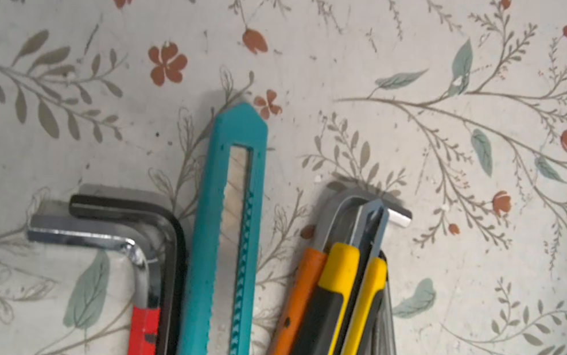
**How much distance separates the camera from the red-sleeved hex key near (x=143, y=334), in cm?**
Roughly 14.4 cm

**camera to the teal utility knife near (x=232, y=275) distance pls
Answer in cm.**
Roughly 16.3 cm

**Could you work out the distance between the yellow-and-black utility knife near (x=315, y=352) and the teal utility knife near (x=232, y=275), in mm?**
Roughly 45 mm

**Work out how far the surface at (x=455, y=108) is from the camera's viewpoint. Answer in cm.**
Roughly 19.9 cm

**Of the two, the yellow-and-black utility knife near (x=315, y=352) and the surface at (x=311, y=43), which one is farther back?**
The surface at (x=311, y=43)

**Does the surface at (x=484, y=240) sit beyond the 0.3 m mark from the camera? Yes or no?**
No

